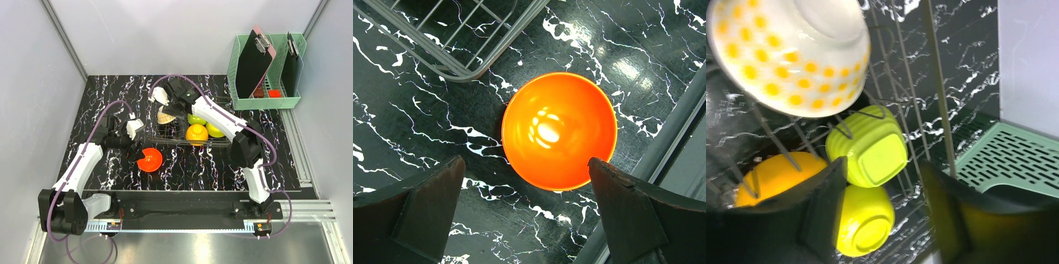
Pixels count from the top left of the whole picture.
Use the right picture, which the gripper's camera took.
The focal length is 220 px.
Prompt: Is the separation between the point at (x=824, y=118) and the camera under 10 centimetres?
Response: nope

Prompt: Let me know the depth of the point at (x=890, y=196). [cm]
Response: approximately 39.7 centimetres

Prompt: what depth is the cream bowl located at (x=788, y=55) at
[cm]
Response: approximately 13.2 centimetres

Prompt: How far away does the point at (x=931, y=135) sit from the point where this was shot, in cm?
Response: approximately 39.8 centimetres

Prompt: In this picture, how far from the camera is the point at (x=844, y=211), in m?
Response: approximately 0.276 metres

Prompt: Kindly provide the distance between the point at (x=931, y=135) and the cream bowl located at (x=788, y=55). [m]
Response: approximately 0.307 metres

